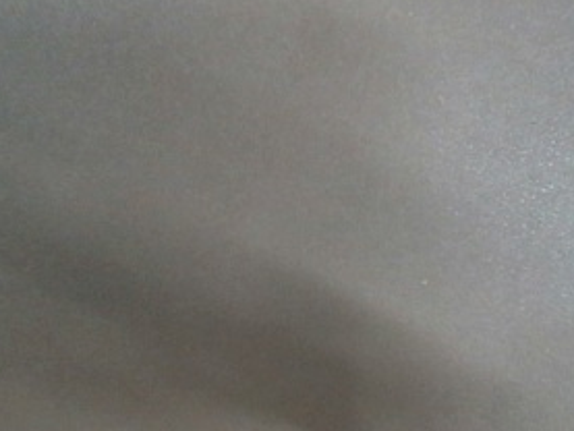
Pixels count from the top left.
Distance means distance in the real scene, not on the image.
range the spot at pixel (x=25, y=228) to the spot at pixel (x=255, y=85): 6.7 centimeters.
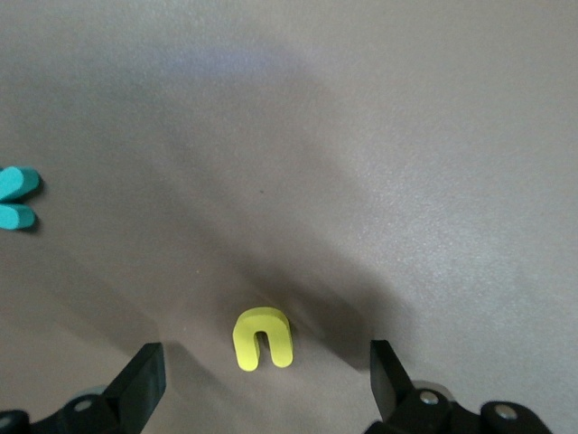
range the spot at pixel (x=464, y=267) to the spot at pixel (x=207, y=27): 14.0 centimeters.
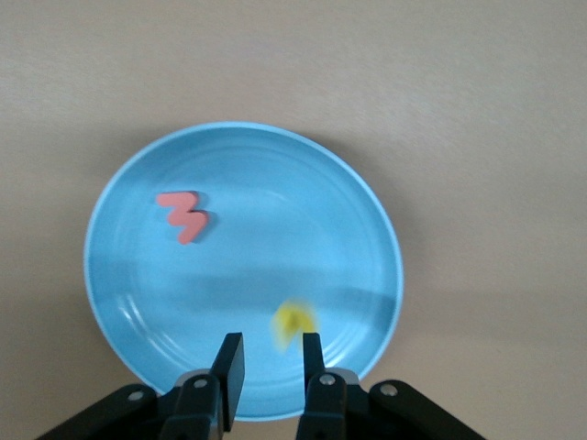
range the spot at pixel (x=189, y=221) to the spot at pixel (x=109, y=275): 6.4 centimeters.
